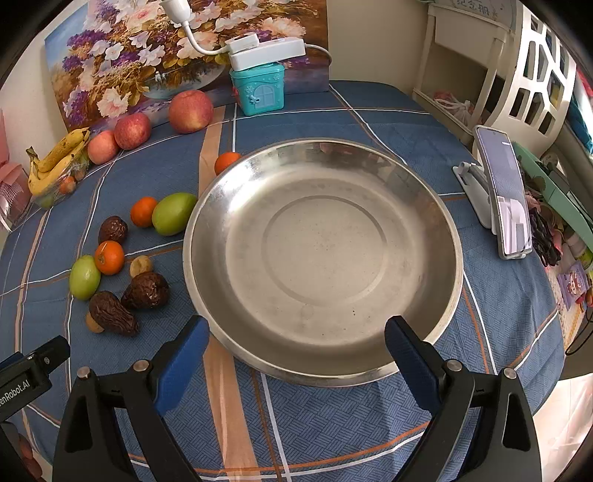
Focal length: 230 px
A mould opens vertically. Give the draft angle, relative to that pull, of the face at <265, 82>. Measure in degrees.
6

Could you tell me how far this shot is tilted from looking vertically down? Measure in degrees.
32

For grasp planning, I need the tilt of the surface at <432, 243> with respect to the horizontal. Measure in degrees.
54

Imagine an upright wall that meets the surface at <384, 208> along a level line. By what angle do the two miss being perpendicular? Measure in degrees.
7

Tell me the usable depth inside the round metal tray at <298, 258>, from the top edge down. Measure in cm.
3.0

